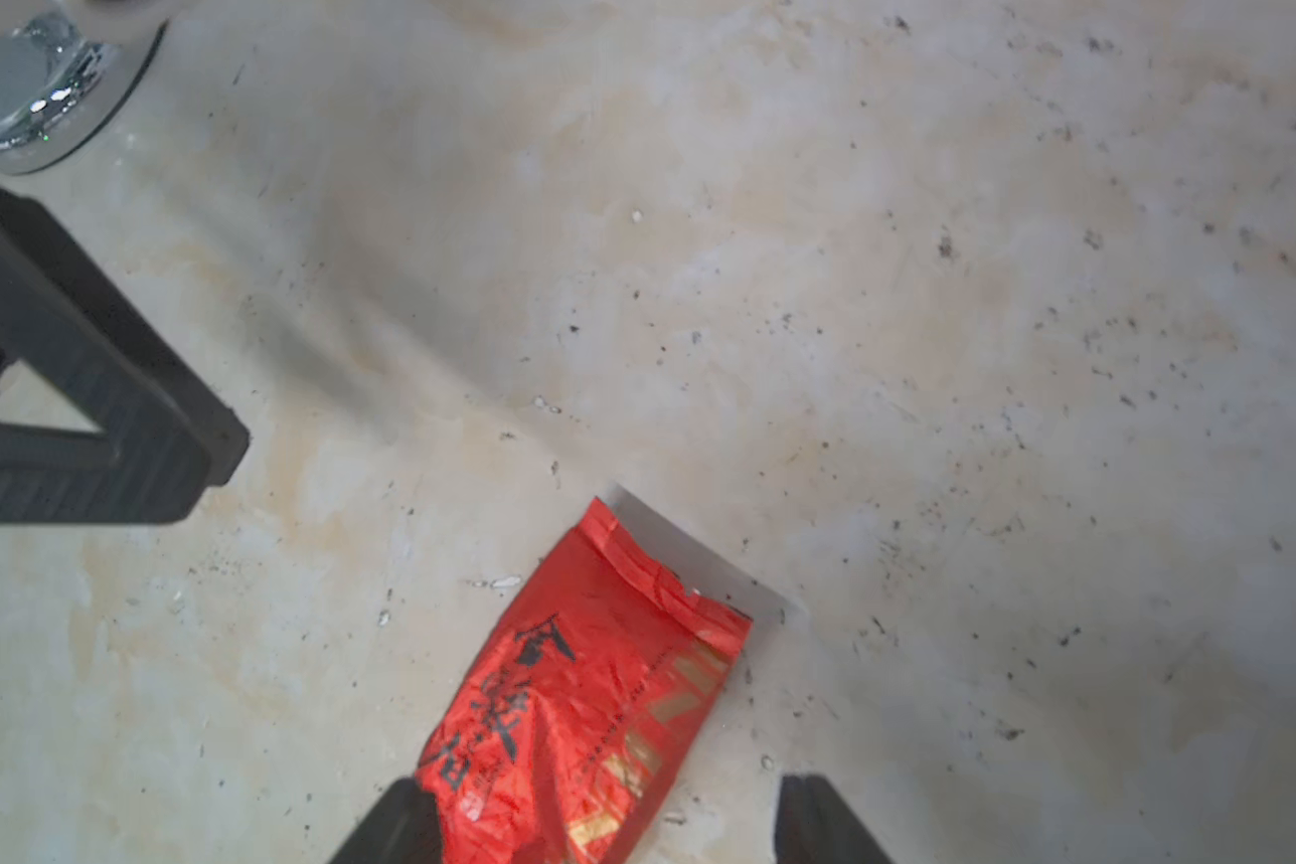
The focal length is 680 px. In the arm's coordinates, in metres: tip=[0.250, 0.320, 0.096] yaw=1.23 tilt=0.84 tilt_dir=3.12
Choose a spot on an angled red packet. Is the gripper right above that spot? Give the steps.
Angled red packet: pixel (600, 670)
Spot straight below the gripper: (722, 729)
Offset right in the picture ≈ -0.025 m
Offset up in the picture ≈ 0.012 m
Picture right, in the arm's axes = (cos(yaw), sin(yaw)) = (cos(1.23), sin(1.23)) = (0.334, 0.942)
Picture up, in the arm's axes = (-sin(yaw), cos(yaw)) = (-0.942, 0.334)
Move = offset right × picture right + offset up × picture up = -0.025 × (0.334, 0.942) + 0.012 × (-0.942, 0.334) = (-0.020, -0.020) m
Target = tip + move = (0.250, 0.320) + (-0.020, -0.020) = (0.230, 0.300) m
Distance to move = √((-0.020)² + (-0.020)²) = 0.028 m
Lined up (within 0.02 m)? 0.028 ≥ 0.02, so no
